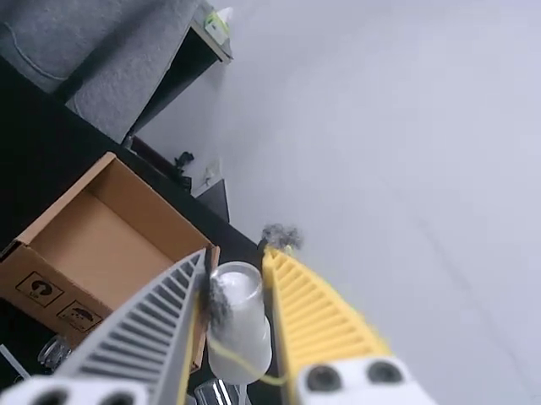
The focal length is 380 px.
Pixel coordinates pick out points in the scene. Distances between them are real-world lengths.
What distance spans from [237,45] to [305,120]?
0.691m

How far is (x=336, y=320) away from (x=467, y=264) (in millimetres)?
684

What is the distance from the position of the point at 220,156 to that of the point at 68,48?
0.889 m

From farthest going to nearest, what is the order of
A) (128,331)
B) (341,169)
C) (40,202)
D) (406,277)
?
(341,169) → (406,277) → (40,202) → (128,331)

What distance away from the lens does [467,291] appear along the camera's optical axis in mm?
665

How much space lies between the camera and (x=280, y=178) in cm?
113.8

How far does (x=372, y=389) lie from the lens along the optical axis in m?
0.073

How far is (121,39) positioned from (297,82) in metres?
0.759

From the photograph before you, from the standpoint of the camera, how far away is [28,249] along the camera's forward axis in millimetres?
239

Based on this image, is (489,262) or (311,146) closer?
(489,262)

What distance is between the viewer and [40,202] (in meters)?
0.337

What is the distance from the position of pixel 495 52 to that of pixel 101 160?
815mm

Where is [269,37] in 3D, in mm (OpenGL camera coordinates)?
(31, 619, -1486)

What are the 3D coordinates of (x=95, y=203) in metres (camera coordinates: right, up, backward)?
(-0.166, -0.006, -0.385)

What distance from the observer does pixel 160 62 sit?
0.626 meters

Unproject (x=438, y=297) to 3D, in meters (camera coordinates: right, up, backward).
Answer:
(0.319, -0.180, -0.694)

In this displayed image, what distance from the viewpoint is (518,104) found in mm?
722

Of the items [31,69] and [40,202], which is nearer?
[40,202]

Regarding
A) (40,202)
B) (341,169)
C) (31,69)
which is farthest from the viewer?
(341,169)

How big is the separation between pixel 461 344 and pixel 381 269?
0.197m

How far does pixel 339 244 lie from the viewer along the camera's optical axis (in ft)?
2.907

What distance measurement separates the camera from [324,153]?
3.404 feet

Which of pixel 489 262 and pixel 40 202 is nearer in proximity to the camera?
pixel 40 202
